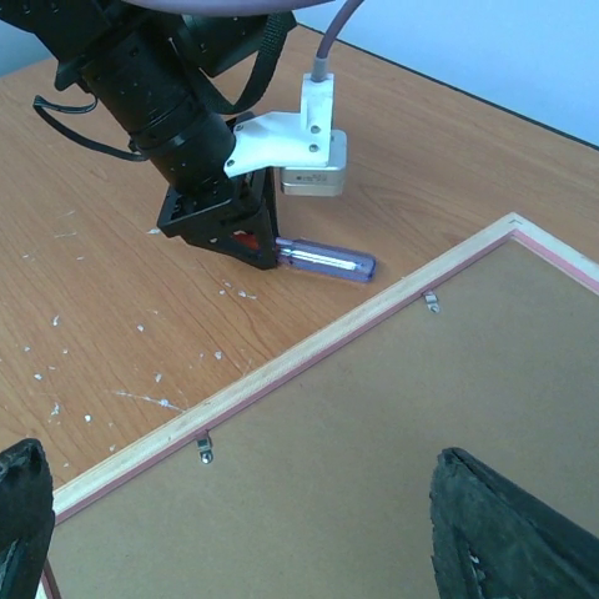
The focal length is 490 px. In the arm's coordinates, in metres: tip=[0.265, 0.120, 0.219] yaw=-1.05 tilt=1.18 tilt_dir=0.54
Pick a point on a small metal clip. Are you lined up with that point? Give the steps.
Small metal clip: pixel (431, 300)
Spot straight below the gripper: below the picture
Gap right in the picture: about 0.132 m
Gap up in the picture: about 0.200 m
Picture right, in the arm's axes = (cos(yaw), sin(yaw)) = (cos(-1.05), sin(-1.05)) = (0.498, -0.867)
Picture up, in the arm's axes = (-sin(yaw), cos(yaw)) = (0.867, 0.498)
Move = gap right * picture right + gap up * picture up = 0.132 * (0.498, -0.867) + 0.200 * (0.867, 0.498) = (0.239, -0.015) m
Goal = tip + move = (0.265, 0.120) + (0.239, -0.015) = (0.504, 0.105) m
Distance to move = sqrt(0.239^2 + (-0.015)^2) = 0.239 m
Lined up (within 0.02 m)? 0.239 >= 0.02, so no
